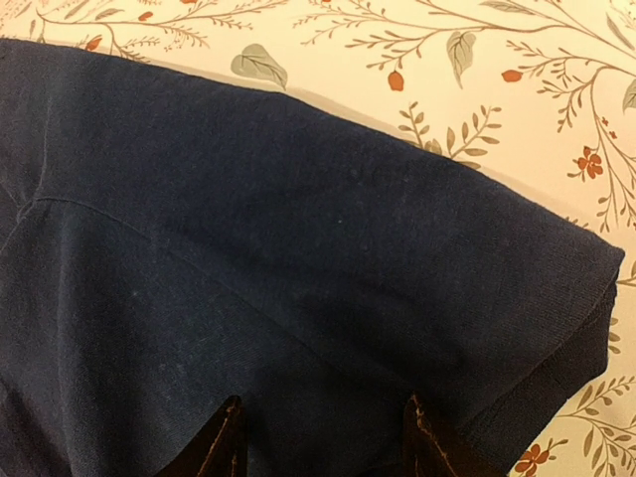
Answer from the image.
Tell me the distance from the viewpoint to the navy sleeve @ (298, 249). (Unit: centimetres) 10.4 centimetres
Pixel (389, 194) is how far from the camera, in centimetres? 10.3 centimetres
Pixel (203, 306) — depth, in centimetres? 10.7 centimetres
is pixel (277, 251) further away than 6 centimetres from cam yes
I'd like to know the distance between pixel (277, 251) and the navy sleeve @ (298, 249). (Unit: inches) 0.3 inches
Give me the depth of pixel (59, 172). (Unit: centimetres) 13.0 centimetres
